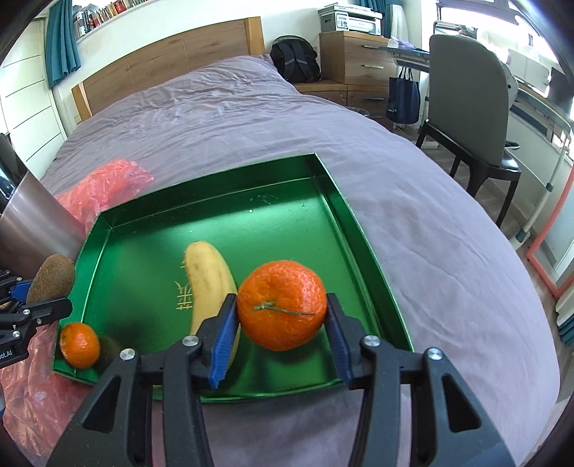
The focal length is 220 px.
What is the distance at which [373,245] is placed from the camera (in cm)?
17.7

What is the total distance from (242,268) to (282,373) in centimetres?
9.0

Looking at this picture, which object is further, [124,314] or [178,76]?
[178,76]

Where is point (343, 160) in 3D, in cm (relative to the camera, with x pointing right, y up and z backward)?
(8.3, 10.7, -26.9)

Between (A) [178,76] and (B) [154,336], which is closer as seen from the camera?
(B) [154,336]

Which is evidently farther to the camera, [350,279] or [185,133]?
[185,133]

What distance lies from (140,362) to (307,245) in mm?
151

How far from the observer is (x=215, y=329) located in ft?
0.279

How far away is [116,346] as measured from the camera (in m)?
0.139

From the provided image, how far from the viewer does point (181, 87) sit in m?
0.878

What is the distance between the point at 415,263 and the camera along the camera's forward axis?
0.157m

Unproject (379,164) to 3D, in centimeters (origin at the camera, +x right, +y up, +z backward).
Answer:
(13.3, 10.2, -26.0)

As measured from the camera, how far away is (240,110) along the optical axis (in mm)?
510

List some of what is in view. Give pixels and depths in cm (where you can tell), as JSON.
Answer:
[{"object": "larger mandarin", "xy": [282, 305], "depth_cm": 9.5}, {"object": "yellow banana", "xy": [208, 280], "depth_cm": 14.2}, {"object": "small mandarin", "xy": [80, 345]}, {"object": "brown kiwi", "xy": [54, 280]}, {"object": "green tray", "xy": [118, 248], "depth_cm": 21.7}, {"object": "chair", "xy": [470, 119]}]

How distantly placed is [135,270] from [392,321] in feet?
0.762

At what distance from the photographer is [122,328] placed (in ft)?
0.492

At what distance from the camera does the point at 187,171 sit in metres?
0.294

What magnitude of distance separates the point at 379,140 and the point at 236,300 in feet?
1.140
